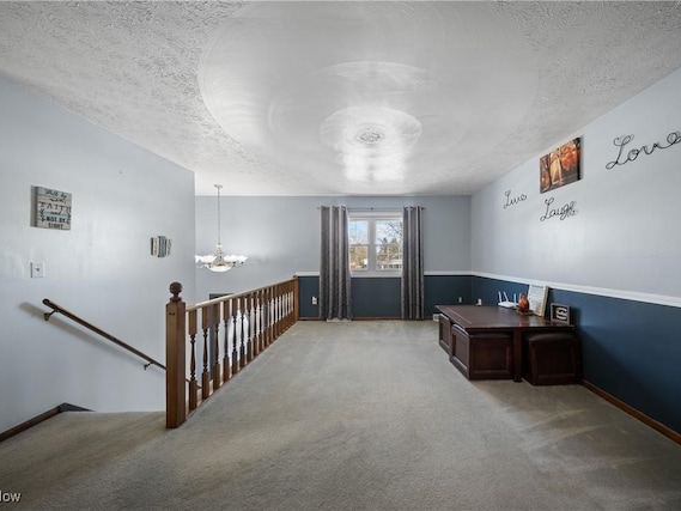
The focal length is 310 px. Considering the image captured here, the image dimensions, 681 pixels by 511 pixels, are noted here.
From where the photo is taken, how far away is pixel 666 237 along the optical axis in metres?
2.16

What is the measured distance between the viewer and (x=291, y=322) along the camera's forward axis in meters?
5.64

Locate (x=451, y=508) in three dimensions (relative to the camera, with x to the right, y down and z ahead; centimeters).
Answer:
(54, 123, 149)

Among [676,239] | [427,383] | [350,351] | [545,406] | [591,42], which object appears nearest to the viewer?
[591,42]

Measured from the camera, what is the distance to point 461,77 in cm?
211

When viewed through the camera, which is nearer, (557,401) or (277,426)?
(277,426)

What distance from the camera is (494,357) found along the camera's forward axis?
309 cm

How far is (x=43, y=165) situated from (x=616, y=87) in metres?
4.44

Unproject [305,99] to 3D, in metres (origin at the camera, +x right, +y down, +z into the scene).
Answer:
(-0.27, -1.21, 2.38)

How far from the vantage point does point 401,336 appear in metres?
4.74

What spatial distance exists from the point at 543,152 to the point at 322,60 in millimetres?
3022

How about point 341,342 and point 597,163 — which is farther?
point 341,342

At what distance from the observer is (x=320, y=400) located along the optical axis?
2.63 m

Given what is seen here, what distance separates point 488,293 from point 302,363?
3.51 m

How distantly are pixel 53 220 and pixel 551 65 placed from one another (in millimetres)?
3861

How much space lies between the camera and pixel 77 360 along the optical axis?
2.67 m

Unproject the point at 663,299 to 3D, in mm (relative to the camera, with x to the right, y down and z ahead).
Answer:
(2280, 313, 2182)

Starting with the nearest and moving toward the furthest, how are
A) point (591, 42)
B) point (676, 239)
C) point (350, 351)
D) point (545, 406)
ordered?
point (591, 42)
point (676, 239)
point (545, 406)
point (350, 351)

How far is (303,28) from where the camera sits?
1.65 m

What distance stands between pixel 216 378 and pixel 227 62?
2553mm

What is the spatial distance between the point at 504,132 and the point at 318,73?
79.7 inches

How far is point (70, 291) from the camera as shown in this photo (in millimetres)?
2625

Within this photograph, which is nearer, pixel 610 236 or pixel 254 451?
pixel 254 451
